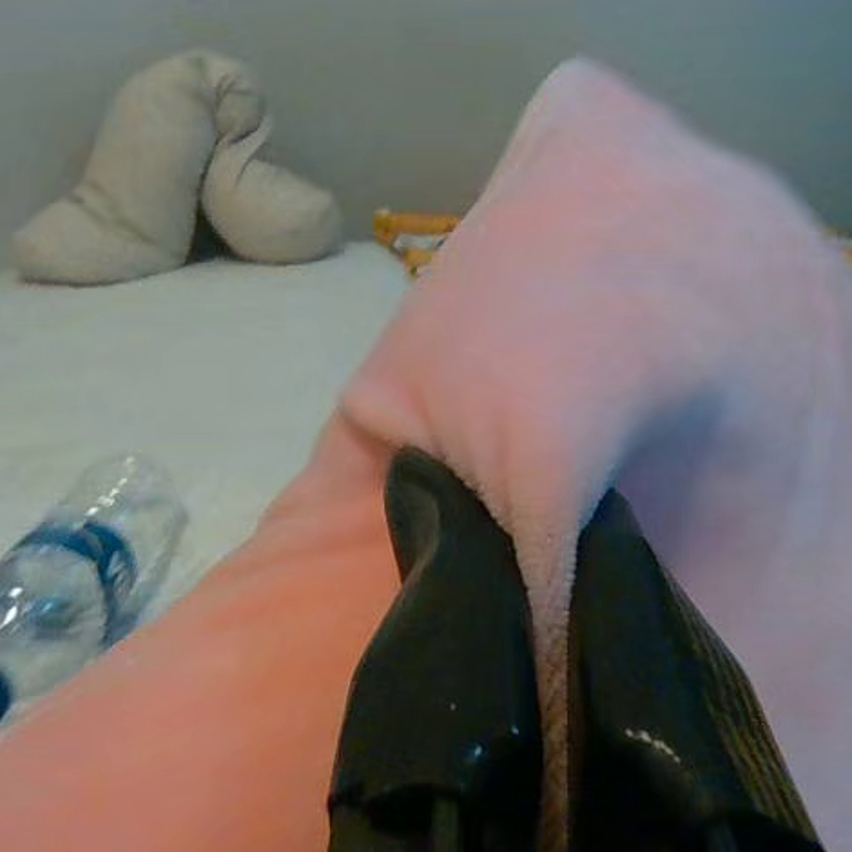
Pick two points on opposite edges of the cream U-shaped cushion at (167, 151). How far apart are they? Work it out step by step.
True span ≈ 27.9 cm
Endpoints: (158, 61), (180, 265)
Span in pixels = √((180 - 158)² + (265 - 61)²) = 205 px
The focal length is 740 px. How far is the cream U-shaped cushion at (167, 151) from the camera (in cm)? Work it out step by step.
Depth = focal length × true span / span in pixels = 740 × 27.9 / 205 = 100.7 cm
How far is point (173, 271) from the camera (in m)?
1.080
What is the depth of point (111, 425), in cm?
61.5
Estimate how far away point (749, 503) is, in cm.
11.5
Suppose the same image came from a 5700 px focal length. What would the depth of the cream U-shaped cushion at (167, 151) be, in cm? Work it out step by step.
Depth = focal length × true span / span in pixels = 5700 × 27.9 / 205 = 775.8 cm
